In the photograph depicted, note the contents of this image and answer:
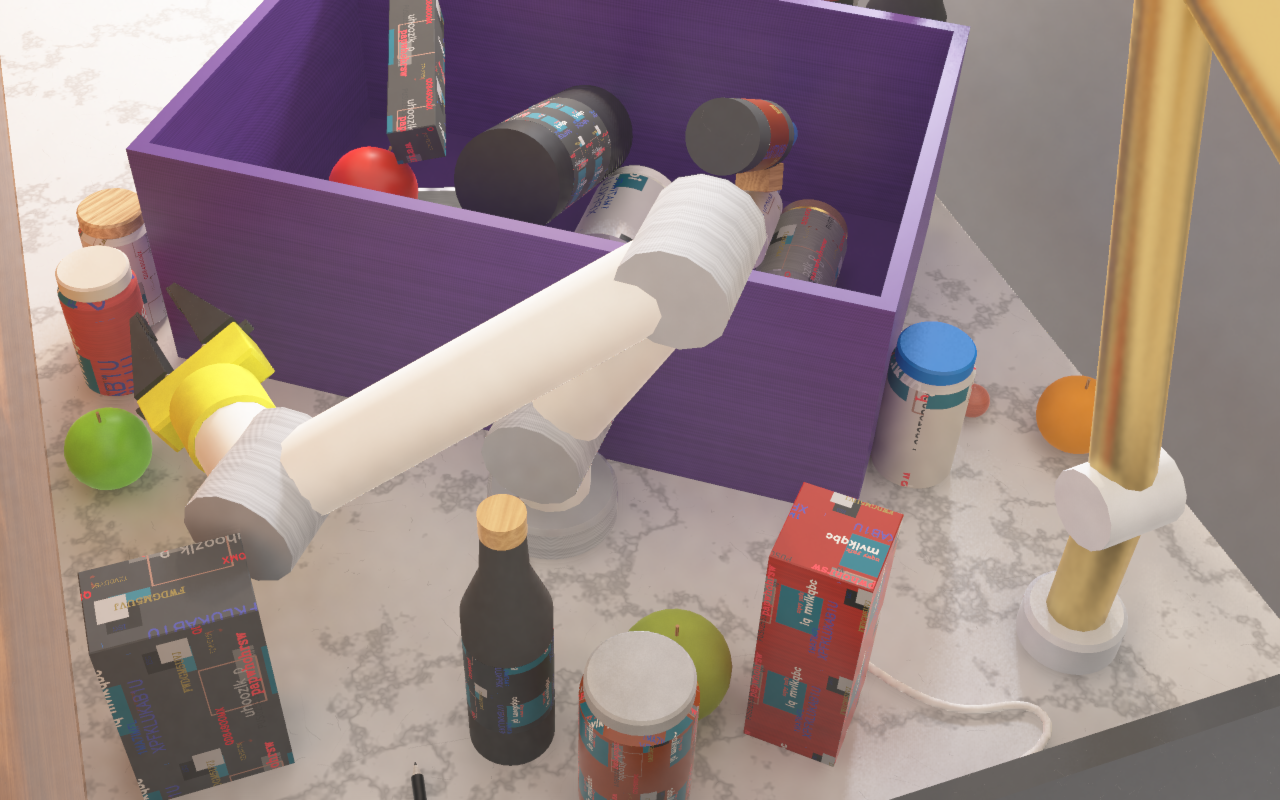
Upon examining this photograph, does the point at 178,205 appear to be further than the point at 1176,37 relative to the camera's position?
Yes

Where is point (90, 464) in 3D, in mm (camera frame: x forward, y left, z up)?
(1165, 425, -50)

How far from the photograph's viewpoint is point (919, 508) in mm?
1219

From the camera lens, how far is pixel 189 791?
1.014m

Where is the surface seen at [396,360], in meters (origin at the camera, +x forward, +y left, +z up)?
(1.238, 0.200, 0.032)

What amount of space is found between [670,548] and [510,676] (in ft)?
0.816

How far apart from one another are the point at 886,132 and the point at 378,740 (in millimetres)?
735

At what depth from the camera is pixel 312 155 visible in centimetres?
146.1

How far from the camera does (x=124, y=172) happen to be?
1.502 meters

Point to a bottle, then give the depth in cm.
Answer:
(544, 156), 117.5 cm

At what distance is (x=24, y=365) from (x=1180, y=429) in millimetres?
1122

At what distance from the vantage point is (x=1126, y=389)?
95.4cm

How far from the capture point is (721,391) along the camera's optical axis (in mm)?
1156

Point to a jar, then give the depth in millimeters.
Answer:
(100, 315), 1210 millimeters

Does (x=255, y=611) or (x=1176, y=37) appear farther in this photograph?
(x=255, y=611)

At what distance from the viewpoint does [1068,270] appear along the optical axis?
1.545 metres

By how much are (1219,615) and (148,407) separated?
816 mm

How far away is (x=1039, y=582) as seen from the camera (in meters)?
1.124

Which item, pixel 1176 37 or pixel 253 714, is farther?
pixel 253 714
